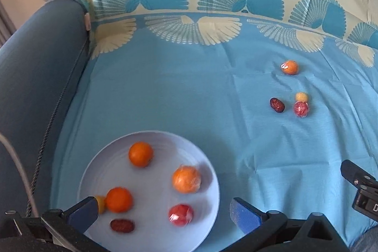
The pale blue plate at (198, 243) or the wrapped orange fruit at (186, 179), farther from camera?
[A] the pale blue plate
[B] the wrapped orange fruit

B

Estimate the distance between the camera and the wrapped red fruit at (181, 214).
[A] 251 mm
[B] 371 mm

A

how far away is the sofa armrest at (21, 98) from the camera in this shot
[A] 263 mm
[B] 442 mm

A

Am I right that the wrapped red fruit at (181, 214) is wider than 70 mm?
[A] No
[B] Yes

A

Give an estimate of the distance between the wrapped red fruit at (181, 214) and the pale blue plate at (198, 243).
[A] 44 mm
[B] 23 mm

A

